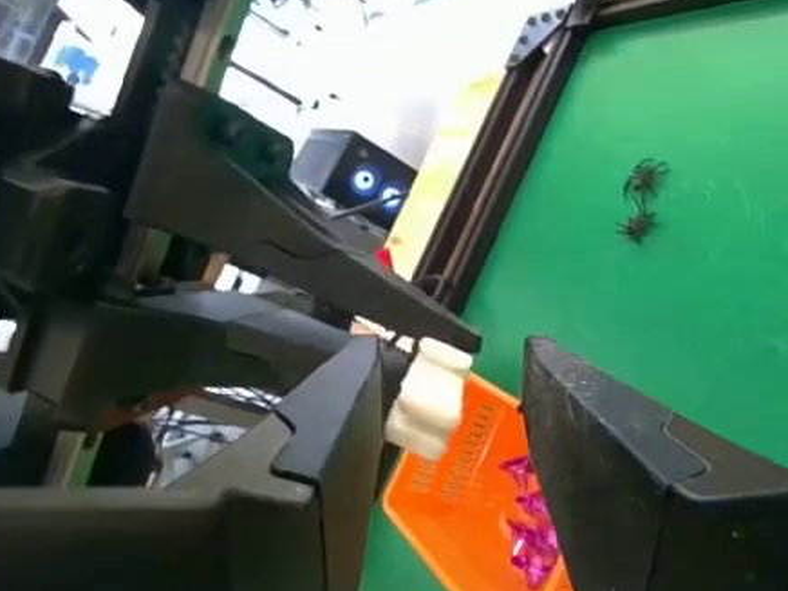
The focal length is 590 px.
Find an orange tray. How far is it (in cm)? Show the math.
Position in the image: (450, 497)
Endpoints: (394, 522), (515, 488)
Apparent span = sqrt((515 - 394)^2 + (522 - 488)^2) = 126 px
Actual span: about 8.4 cm
Distance = focal length * actual span / apparent span = 590 * 8.4 / 126 = 39.3 cm
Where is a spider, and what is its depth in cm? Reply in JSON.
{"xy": [651, 170], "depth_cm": 41.1}
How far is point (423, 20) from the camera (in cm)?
265.9
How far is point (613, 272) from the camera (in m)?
0.403
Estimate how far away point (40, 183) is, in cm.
11.3
